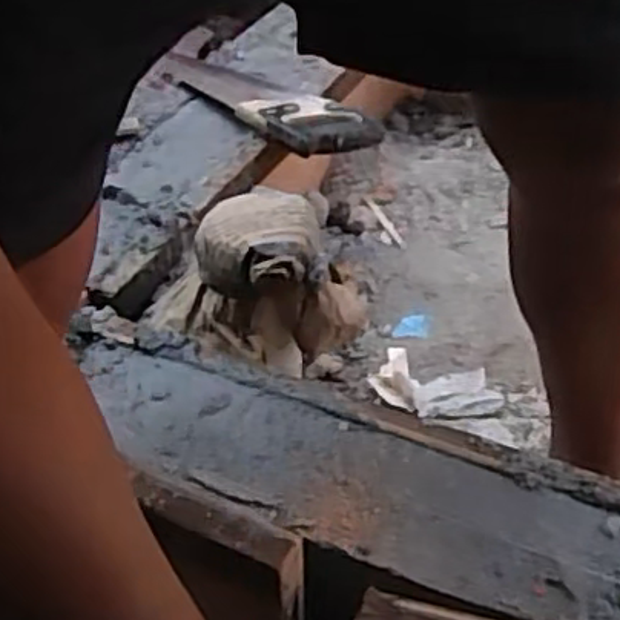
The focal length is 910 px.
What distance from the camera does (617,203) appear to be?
657 millimetres

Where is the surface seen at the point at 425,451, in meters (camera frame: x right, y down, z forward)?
(0.091, 0.116, 0.740)

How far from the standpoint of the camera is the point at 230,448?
0.743 metres

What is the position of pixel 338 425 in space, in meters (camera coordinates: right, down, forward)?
(0.023, 0.098, 0.763)

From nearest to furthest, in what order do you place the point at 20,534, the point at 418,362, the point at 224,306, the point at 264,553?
the point at 20,534
the point at 264,553
the point at 224,306
the point at 418,362

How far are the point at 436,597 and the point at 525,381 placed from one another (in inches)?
20.33

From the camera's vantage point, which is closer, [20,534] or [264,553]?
[20,534]

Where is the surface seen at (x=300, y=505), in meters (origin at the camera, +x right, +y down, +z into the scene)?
(-0.008, 0.153, 0.698)

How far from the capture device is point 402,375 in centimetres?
110.7

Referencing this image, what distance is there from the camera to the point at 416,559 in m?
0.658

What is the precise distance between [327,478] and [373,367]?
0.425 m

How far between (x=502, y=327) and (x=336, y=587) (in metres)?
0.572

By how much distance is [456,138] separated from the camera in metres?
1.533

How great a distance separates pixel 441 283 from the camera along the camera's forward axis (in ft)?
3.987

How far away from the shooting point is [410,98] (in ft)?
5.532

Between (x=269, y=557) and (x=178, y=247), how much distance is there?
1.562ft

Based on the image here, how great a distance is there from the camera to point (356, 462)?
733mm

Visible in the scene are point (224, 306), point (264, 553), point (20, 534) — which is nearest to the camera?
point (20, 534)

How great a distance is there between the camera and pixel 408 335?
3.796ft

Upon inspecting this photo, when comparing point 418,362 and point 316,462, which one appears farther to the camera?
point 418,362

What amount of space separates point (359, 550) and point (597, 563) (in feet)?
0.537

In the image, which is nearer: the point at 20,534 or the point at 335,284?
the point at 20,534

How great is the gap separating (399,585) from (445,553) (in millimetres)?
54
